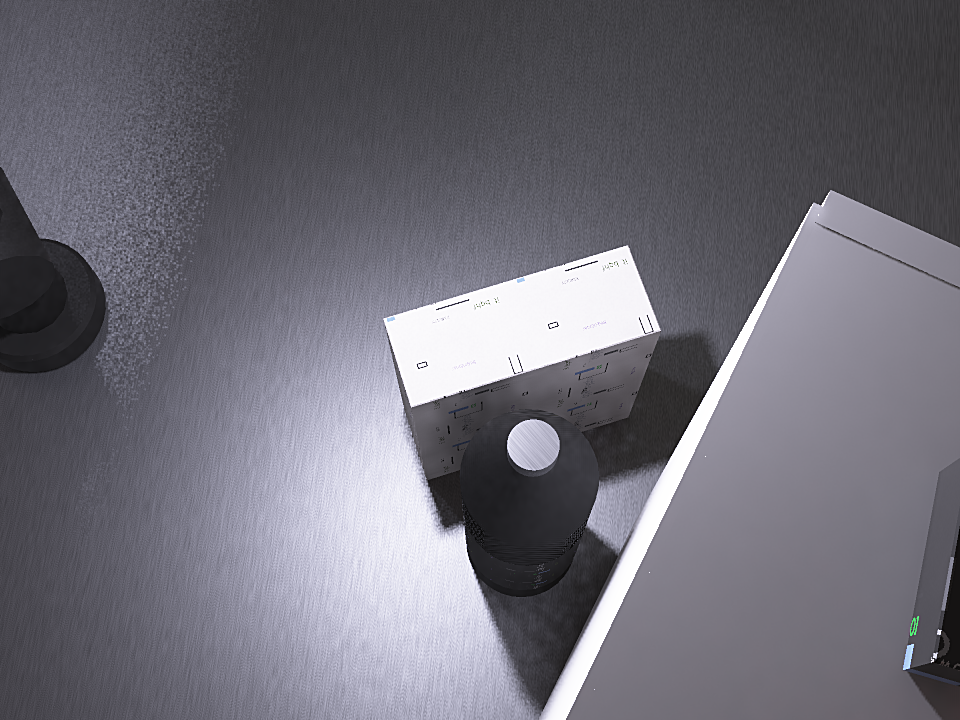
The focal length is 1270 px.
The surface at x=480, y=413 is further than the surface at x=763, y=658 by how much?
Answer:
49.2 cm
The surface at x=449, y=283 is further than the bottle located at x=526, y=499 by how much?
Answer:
33.6 cm
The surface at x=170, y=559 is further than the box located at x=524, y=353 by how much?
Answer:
17.4 cm
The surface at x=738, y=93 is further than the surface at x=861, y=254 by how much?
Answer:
69.6 cm
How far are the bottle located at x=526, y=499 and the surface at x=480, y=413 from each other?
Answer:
15.3 cm
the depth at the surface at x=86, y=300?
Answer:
104.9 cm
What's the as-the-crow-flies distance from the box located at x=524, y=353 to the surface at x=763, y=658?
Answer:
45.2 cm
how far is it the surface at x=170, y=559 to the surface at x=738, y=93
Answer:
64.0 cm
